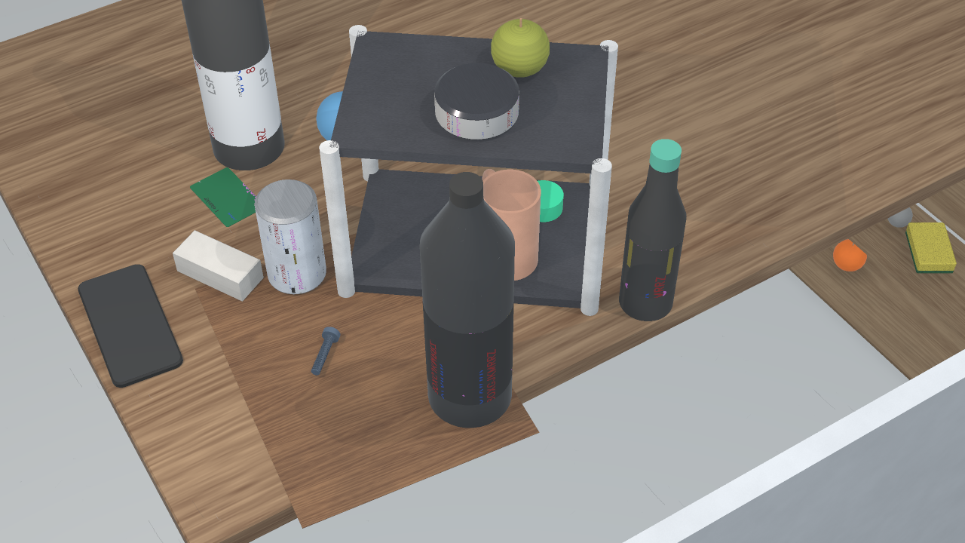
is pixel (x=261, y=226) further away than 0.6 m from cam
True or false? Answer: true
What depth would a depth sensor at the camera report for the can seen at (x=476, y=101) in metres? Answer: 1.35 m
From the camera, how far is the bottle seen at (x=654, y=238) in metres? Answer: 1.40 m
